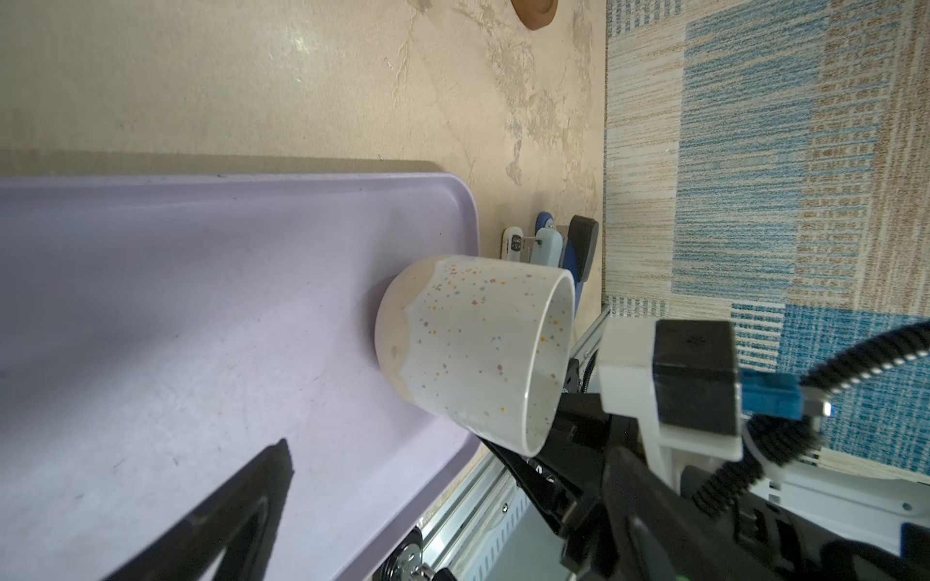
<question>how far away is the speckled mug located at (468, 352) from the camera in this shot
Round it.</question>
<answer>roughly 15 cm</answer>
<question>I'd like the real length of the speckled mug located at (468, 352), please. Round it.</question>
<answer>roughly 12 cm</answer>
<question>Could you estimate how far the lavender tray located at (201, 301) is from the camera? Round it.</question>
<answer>roughly 13 cm</answer>
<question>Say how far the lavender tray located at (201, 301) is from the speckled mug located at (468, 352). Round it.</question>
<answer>roughly 11 cm</answer>
